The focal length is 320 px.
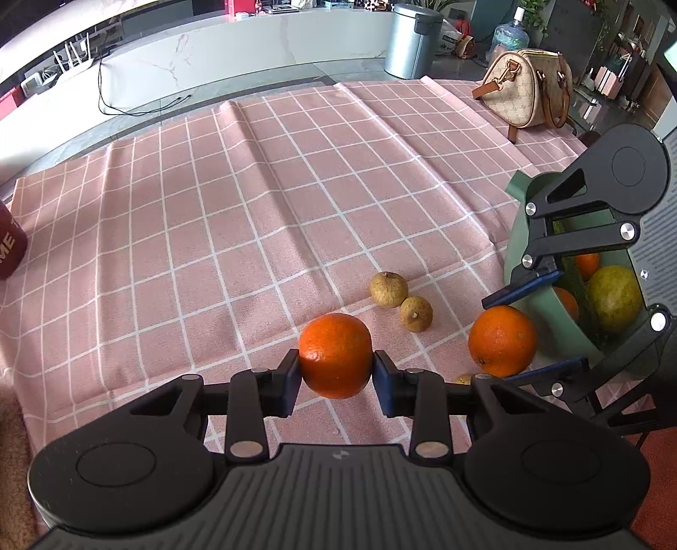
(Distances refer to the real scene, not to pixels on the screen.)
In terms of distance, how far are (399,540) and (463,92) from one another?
59.8 centimetres

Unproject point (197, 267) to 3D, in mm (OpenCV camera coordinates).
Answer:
(-114, -13, 236)

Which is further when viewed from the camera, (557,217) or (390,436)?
(390,436)

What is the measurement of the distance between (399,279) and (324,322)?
9.4 cm

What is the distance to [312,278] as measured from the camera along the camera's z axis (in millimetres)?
236

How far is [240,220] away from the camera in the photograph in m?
0.263

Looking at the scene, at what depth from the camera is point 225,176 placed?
0.291 meters

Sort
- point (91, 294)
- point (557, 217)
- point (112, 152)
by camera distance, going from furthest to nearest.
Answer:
point (112, 152) → point (91, 294) → point (557, 217)

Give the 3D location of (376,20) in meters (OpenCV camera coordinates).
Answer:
(0.196, -1.408, 1.259)

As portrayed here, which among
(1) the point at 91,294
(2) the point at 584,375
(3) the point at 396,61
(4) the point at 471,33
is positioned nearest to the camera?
(2) the point at 584,375

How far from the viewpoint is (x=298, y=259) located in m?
0.243

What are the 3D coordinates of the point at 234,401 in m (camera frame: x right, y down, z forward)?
(-0.030, 0.033, 0.081)

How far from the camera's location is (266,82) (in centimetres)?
120.4

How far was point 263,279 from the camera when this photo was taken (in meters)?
0.235

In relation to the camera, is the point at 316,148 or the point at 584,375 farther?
the point at 316,148

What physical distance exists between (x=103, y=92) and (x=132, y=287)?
4.624ft

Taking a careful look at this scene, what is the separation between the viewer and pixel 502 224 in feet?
0.940

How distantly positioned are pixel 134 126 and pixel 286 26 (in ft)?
2.744

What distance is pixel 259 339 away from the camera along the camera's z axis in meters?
0.210

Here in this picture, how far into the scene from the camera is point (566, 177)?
4.59 inches

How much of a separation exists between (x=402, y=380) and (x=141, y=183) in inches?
12.83

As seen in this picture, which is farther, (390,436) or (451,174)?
(451,174)

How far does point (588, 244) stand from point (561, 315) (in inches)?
2.37
